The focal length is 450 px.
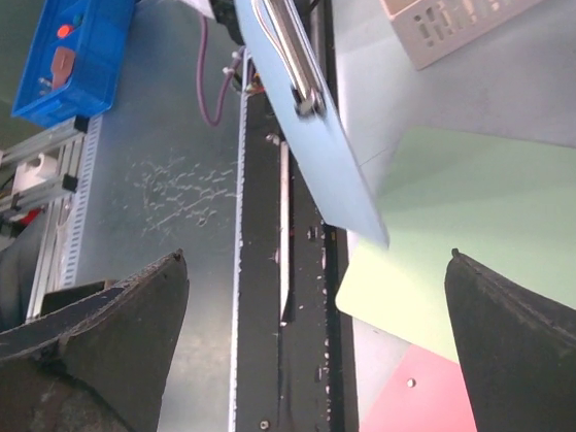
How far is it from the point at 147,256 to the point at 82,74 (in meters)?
0.363

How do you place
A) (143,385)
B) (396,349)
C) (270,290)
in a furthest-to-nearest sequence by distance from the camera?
(270,290)
(396,349)
(143,385)

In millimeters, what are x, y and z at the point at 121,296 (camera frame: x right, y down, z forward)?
(-39, 19, 107)

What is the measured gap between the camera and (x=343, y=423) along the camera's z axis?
1.440 feet

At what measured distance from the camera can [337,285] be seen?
0.491m

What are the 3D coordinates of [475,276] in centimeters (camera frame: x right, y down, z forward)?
(5.2, 1.7, 11.9)

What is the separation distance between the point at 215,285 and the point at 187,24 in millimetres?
482

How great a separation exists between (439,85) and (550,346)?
1.490 ft

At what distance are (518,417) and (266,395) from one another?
16.86 inches

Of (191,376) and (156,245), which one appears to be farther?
(156,245)

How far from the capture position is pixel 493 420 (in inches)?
4.15

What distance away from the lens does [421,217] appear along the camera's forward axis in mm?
444

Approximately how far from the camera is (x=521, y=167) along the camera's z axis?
40.4 centimetres

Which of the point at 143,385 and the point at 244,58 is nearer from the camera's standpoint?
the point at 143,385

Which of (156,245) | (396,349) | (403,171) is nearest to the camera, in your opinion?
(396,349)

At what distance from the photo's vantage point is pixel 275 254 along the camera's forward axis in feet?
1.755

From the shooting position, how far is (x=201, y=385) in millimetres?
541

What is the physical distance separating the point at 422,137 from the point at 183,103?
0.412 meters

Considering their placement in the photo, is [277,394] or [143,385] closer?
[143,385]

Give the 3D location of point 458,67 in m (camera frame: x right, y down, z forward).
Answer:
(0.188, -0.164, 0.475)

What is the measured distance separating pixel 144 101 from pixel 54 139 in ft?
0.779

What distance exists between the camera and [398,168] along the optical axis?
0.478 metres

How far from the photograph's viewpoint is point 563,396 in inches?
2.94
